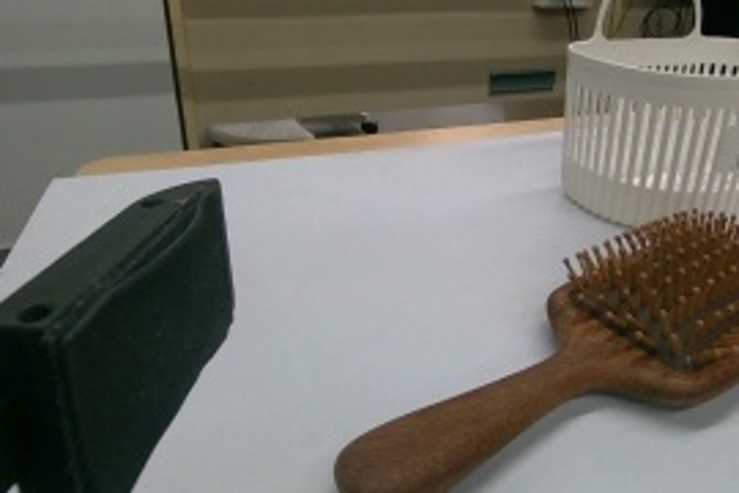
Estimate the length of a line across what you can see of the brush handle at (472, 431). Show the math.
True size ≈ 2.2 cm
Endpoints: (457, 396), (484, 459)
Size in the image = √((484 − 457)² + (459 − 396)²) = 69 px
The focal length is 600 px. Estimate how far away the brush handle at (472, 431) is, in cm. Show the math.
Distance = focal length × true size ÷ size in the image = 600 × 2.2 ÷ 69 = 19.1 cm
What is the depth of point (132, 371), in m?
0.07
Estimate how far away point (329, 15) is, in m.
1.44
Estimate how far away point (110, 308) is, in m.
0.06
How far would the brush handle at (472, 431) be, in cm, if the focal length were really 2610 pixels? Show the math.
Distance = focal length × true size ÷ size in the image = 2610 × 2.2 ÷ 69 = 83.2 cm
